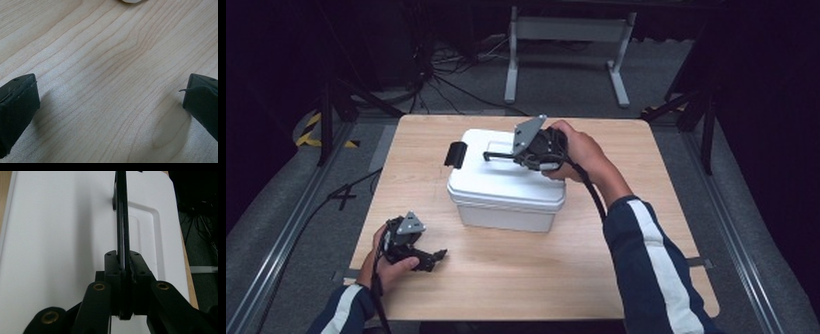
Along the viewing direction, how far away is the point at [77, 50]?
0.113 m
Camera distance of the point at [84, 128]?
0.091 m
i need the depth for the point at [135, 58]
0.113 m
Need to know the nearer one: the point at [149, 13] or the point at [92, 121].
The point at [92, 121]
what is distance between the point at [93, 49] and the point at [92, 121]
0.055 m
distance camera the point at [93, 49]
0.114 m
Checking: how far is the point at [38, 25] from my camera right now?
0.120 m
